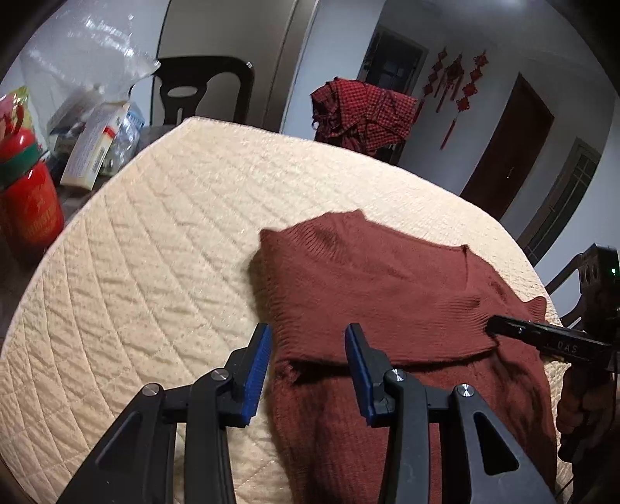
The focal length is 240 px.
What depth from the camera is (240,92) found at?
1.647 ft

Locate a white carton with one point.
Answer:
(95,147)

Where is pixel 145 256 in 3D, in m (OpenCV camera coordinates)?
(-0.131, -0.008, 0.163)

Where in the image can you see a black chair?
[187, 74]

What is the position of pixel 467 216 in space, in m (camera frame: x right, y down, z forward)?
(0.367, -0.113, 0.445)

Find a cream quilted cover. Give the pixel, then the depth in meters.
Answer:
(155, 271), 0.157 meters

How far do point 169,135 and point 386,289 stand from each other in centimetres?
43.1

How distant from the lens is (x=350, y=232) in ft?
0.776

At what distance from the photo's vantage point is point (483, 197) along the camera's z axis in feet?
6.560

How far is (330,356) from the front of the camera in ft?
0.434

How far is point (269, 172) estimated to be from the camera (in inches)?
12.18

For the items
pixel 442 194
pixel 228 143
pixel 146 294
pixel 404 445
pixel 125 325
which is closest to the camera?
pixel 404 445

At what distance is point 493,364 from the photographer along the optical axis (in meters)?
0.170

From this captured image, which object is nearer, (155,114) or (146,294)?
(146,294)

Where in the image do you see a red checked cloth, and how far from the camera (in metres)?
(360, 113), 0.838 metres

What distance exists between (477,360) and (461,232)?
27.9 cm

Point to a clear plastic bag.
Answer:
[85, 78]

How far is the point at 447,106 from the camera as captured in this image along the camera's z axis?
1869 mm

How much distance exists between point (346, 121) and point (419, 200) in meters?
0.659

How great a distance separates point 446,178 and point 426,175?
1.088 ft

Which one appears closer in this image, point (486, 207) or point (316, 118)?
point (316, 118)

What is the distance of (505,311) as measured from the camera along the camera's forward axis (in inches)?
9.08
